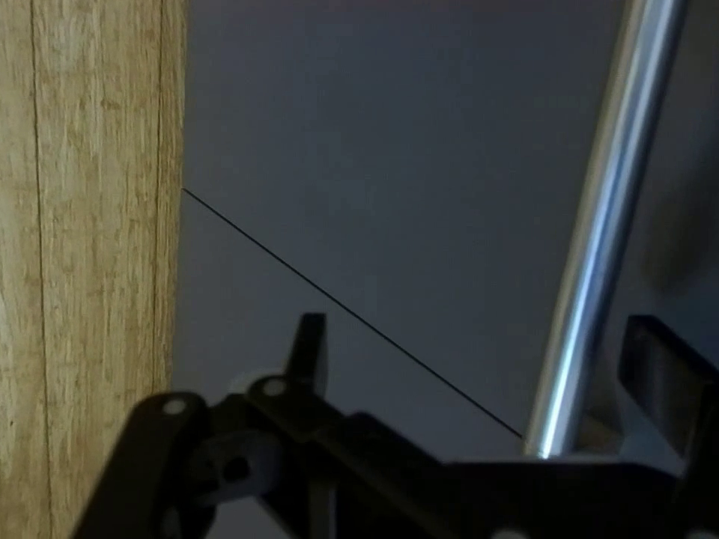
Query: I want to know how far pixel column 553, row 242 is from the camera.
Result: 20.5 centimeters
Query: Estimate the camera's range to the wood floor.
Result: 69.0 centimeters
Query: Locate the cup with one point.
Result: I'd need a view that shows the cup, and this one doesn't.
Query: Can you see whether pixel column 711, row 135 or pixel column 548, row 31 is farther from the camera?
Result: Pixel column 548, row 31
